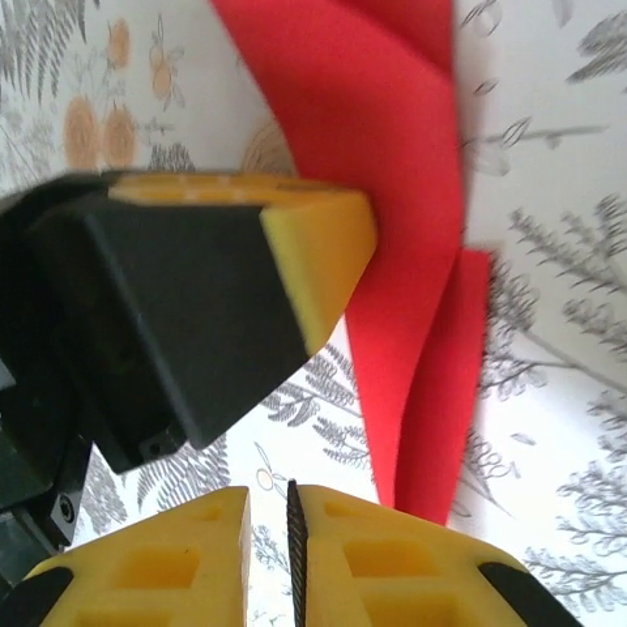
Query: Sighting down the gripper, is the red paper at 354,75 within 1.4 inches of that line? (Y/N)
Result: N
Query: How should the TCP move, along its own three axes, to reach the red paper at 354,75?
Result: 0.8 inches to the right, then 2.8 inches up, then 2.6 inches forward
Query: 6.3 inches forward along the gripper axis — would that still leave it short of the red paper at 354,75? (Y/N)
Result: N
